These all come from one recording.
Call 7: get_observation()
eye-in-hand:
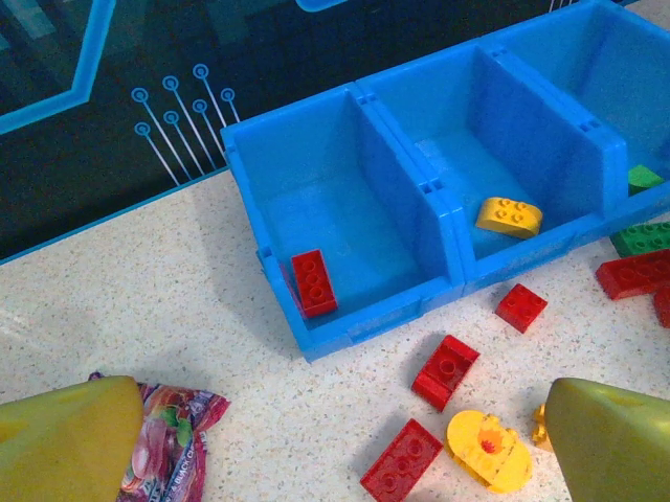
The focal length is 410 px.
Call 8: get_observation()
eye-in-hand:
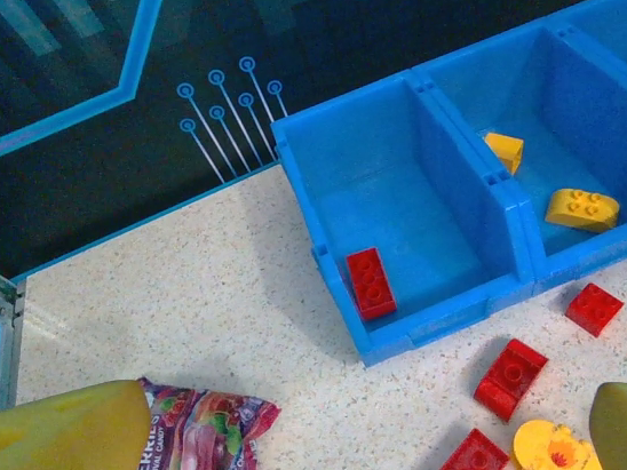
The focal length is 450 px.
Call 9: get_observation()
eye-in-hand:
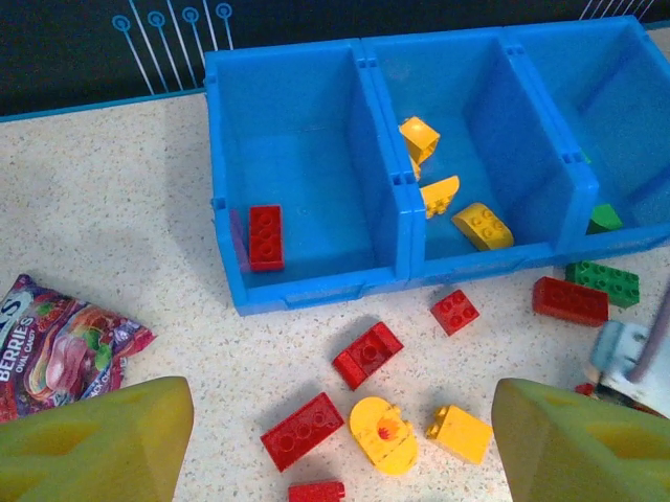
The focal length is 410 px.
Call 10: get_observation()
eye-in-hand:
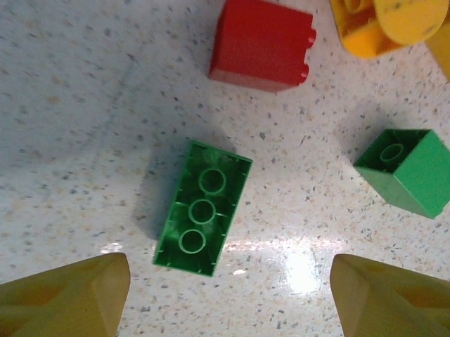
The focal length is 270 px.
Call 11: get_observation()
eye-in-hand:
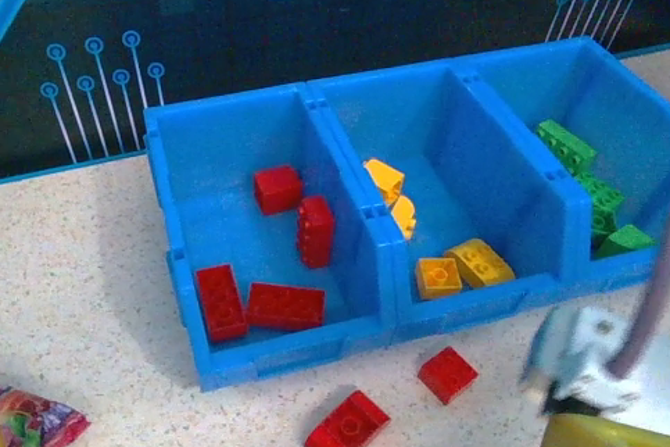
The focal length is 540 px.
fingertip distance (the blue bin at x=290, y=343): 31 cm
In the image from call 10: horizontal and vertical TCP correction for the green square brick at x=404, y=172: Right by 9 cm; up by 1 cm
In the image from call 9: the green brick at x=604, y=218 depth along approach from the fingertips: 33 cm
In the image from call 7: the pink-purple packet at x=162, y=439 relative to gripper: Left by 14 cm; down by 21 cm; forward by 15 cm
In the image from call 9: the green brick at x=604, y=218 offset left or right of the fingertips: Right by 27 cm
